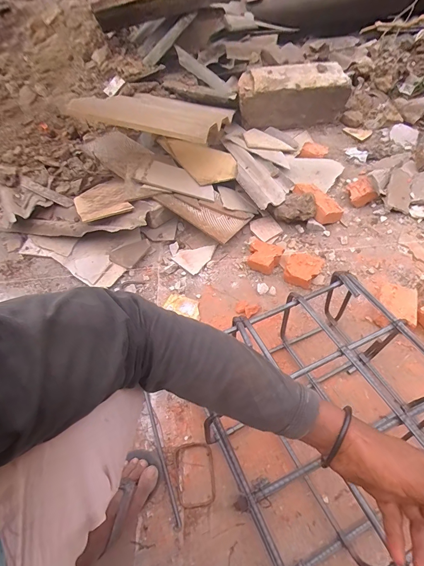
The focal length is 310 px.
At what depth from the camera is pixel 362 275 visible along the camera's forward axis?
2.732 feet

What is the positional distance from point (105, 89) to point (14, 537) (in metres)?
1.282

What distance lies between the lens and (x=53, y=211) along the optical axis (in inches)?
38.34

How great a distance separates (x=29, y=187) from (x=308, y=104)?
1.018 meters

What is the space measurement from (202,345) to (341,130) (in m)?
1.229

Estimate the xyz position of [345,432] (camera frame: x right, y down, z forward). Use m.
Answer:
(0.126, 0.140, 0.291)

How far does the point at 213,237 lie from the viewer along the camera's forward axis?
0.906 metres

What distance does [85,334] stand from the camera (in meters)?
0.252

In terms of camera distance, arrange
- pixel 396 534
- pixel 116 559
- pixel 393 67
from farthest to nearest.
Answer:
pixel 393 67
pixel 116 559
pixel 396 534

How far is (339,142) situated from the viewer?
1175 millimetres

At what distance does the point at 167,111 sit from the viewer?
1105mm

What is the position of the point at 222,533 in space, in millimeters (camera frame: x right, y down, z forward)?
(18, 433, 537)

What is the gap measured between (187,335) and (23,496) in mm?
186

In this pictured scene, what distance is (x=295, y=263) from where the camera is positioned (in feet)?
2.685

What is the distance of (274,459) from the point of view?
60.0 cm

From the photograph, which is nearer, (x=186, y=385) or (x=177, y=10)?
(x=186, y=385)

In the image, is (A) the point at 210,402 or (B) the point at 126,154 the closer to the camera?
(A) the point at 210,402

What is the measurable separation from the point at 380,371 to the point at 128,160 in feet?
3.019

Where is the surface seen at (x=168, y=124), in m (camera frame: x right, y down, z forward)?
(-0.128, -0.464, 0.909)

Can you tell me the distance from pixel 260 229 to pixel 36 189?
71.3 cm

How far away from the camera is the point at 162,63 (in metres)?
1.256

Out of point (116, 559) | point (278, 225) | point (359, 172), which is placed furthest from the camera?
point (359, 172)
